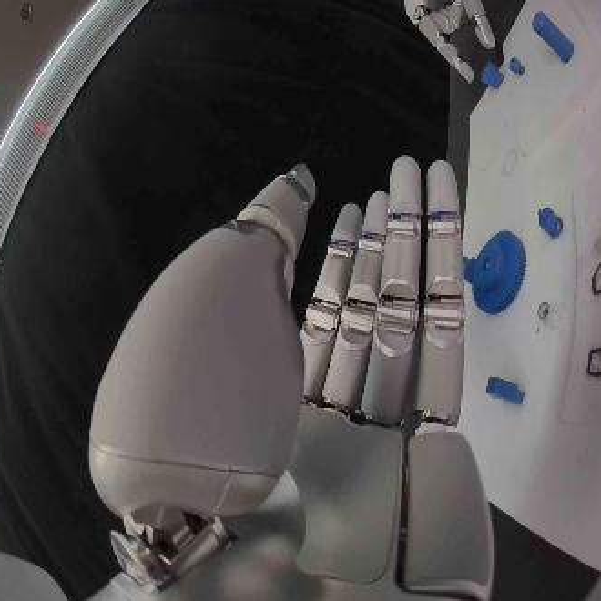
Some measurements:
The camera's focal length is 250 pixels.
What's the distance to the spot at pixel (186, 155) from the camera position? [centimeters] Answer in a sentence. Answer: The distance between the lens and the spot at pixel (186, 155) is 60.3 centimeters.
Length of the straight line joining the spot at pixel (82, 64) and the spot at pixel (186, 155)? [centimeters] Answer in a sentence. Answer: The distance of the spot at pixel (82, 64) from the spot at pixel (186, 155) is about 91.9 centimeters.
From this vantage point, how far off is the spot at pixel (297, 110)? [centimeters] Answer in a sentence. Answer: From where the picture was taken, the spot at pixel (297, 110) is about 61.2 centimeters away.
